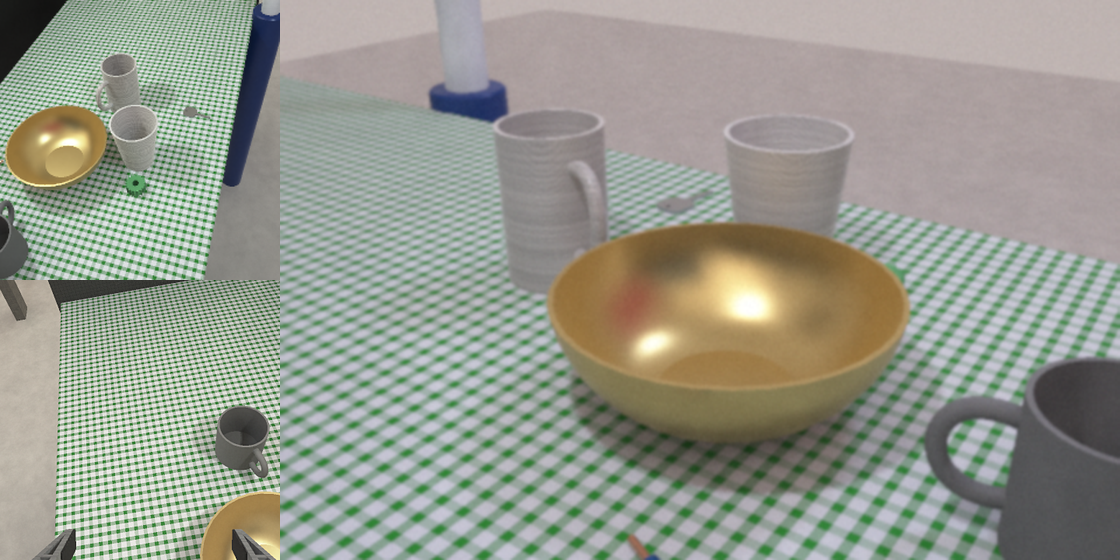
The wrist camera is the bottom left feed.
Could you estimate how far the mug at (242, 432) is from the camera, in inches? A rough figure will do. ~23in
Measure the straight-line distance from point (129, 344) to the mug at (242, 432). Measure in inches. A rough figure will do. ~13in
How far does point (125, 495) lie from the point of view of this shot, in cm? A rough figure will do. ~55cm
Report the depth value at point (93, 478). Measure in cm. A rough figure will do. ~58cm
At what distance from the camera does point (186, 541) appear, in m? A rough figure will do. ~0.50m
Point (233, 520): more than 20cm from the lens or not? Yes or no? yes
